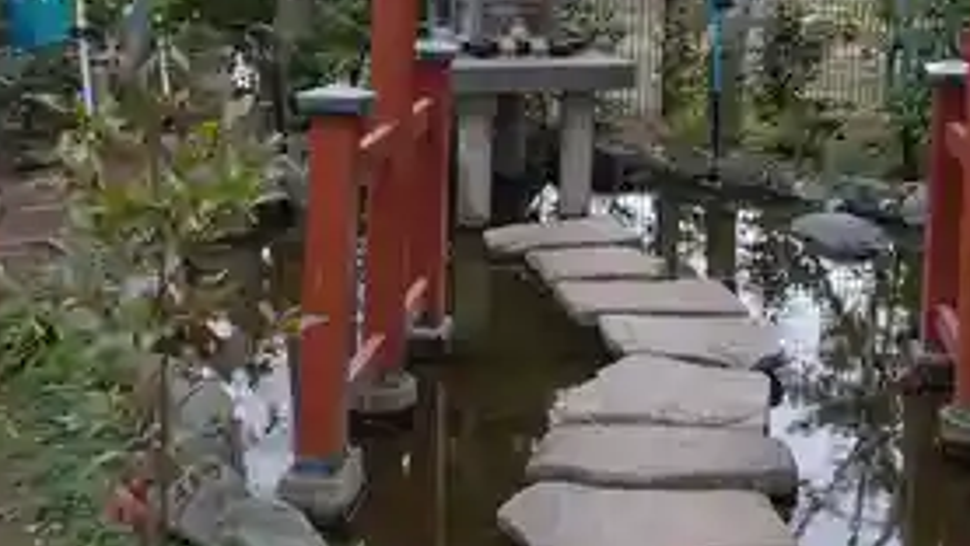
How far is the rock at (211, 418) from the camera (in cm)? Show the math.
Edges: (206, 367), (206, 465)
Physical size ≈ 32.1 cm
Size in the image = 465 - 367 = 98 px
Focal length ≈ 1530 px
Distance from the camera = focal length * physical size / size in the image = 1530 * 32.1 / 98 = 501.2 cm
